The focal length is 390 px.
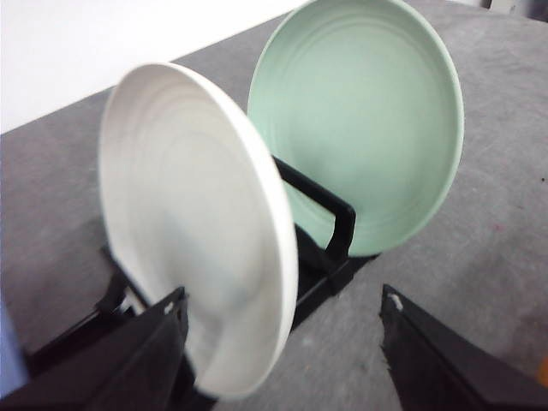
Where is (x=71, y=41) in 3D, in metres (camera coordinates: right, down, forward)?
(-0.285, -0.218, 0.521)

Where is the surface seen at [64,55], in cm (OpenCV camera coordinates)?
(-29.5, -20.0, 52.3)

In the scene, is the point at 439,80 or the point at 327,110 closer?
the point at 439,80

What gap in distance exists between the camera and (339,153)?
0.341 m

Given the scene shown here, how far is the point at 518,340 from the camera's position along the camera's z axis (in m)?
0.289

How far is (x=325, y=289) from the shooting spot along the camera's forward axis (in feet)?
1.030

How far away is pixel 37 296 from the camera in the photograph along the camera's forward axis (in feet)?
1.109

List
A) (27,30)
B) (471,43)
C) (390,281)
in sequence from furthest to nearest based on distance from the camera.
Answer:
(471,43), (27,30), (390,281)

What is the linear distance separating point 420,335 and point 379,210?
0.217 m

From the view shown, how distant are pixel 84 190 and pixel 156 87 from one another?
0.233 metres

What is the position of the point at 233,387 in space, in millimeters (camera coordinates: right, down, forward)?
(-30, 107, 229)

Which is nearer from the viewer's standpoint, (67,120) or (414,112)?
(414,112)

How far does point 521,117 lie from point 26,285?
1.847 ft

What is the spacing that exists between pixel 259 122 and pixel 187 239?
14.5 cm

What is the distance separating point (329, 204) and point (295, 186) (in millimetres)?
36

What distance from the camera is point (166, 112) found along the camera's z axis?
0.852 ft

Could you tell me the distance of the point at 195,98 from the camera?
0.765 feet

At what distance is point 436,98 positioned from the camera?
266 millimetres

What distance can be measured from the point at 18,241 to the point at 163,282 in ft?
0.633

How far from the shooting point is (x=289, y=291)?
0.597 feet

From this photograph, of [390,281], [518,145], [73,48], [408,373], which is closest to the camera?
[408,373]

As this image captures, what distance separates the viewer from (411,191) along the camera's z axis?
11.33 inches

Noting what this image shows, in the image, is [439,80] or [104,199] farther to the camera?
[104,199]
